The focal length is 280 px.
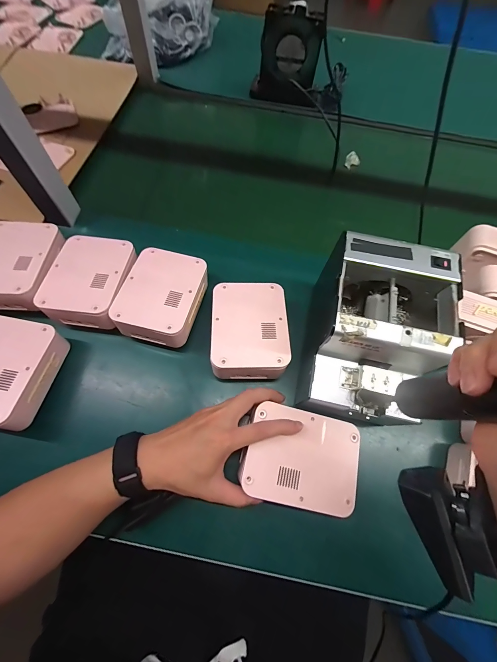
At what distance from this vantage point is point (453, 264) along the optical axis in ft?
0.978

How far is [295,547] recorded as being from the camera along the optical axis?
346mm

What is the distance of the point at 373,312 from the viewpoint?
0.317 meters

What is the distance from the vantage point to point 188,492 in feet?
0.941

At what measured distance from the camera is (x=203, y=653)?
35.5 centimetres

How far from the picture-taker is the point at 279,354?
347 mm

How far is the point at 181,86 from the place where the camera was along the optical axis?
0.663 m

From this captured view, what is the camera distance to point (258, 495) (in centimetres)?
29.4

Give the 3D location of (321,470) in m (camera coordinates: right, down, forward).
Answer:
(0.080, 0.154, 0.312)

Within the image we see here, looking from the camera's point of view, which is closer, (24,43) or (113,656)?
(113,656)

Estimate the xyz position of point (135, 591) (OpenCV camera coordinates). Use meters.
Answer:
(-0.144, 0.333, 0.361)

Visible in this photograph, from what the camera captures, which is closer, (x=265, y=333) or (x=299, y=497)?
(x=299, y=497)

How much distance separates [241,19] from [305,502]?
3.736ft

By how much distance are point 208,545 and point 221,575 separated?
0.351ft

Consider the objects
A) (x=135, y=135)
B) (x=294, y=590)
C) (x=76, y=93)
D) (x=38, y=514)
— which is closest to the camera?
(x=38, y=514)

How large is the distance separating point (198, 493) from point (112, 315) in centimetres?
23.2

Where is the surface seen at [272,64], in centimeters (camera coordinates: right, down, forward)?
(5.2, -57.6, 61.1)

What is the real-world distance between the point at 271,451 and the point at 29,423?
295 mm

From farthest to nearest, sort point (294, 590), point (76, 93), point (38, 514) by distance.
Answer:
1. point (76, 93)
2. point (294, 590)
3. point (38, 514)

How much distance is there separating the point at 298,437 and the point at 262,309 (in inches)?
6.46

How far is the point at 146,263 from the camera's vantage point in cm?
40.2

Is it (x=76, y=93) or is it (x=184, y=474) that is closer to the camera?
(x=184, y=474)

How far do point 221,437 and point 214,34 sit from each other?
100.3 cm
